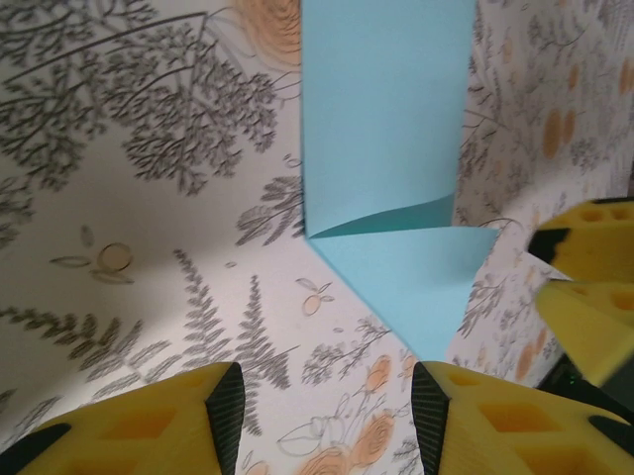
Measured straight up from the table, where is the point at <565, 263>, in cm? 5.1 cm
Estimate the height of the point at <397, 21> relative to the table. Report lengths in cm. 0.0 cm
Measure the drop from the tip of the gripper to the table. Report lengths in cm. 4.4 cm
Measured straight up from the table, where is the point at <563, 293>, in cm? 6.4 cm
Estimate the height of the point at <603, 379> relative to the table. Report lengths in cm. 8.2 cm
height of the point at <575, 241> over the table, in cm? 5.5 cm
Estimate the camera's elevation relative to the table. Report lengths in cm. 10.3 cm
